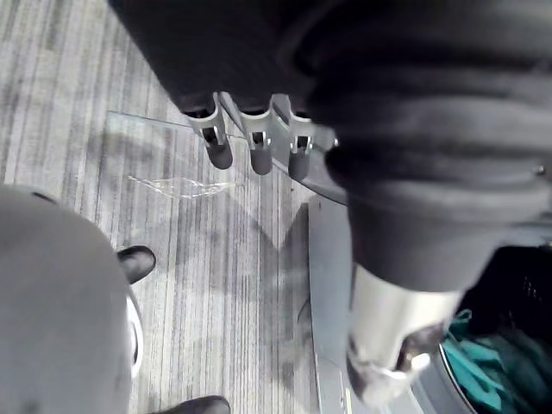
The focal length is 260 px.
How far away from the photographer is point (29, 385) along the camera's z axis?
11.8 centimetres

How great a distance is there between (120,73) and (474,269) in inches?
27.10

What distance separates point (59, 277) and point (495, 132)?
0.693 feet

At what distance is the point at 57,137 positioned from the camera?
0.491m

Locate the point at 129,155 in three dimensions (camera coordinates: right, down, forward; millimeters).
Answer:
(-315, -120, 539)

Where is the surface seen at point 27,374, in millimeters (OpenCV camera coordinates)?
(-118, 75, 118)

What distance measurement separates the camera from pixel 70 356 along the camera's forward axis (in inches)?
5.52

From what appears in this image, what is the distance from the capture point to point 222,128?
0.158 metres

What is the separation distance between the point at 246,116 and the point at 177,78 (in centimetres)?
7.1

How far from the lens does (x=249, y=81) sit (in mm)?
80

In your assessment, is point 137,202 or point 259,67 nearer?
point 259,67

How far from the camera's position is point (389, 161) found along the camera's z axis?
68 millimetres

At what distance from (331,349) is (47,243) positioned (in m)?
0.565

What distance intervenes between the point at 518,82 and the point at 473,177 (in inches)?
0.95

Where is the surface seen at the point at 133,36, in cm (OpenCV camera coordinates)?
(-3.9, -4.6, 6.8)

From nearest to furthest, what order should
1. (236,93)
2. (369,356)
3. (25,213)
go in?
(236,93) → (369,356) → (25,213)

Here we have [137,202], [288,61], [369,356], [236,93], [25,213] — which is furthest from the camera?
[137,202]

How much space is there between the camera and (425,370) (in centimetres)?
38.8

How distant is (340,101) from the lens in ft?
0.208

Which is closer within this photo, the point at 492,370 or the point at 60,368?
the point at 60,368

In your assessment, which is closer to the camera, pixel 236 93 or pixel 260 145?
pixel 236 93

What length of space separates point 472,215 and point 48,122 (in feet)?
2.185

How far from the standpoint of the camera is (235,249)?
0.611 m
